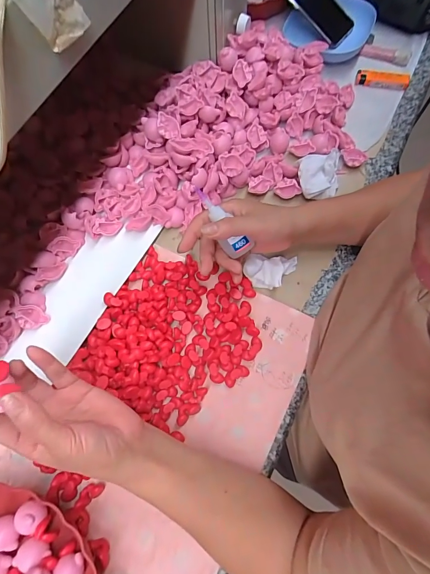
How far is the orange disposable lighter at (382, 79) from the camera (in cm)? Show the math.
Endpoints: (355, 77), (409, 82)
True span ≈ 8.8 cm
Apparent span = √((409 − 355)² + (82 − 77)²) = 54 px
Focal length ≈ 320 px
Distance = focal length × true span / apparent span = 320 × 8.8 / 54 = 52.1 cm
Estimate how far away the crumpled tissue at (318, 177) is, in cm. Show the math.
Endpoints: (318, 154), (318, 199)
True span ≈ 6.2 cm
Apparent span = 199 − 154 = 45 px
Distance = focal length × true span / apparent span = 320 × 6.2 / 45 = 44.1 cm
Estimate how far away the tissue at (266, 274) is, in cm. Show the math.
Endpoints: (243, 267), (295, 270)
True span ≈ 6.8 cm
Apparent span = √((295 − 243)² + (270 − 267)²) = 52 px
Distance = focal length × true span / apparent span = 320 × 6.8 / 52 = 41.8 cm
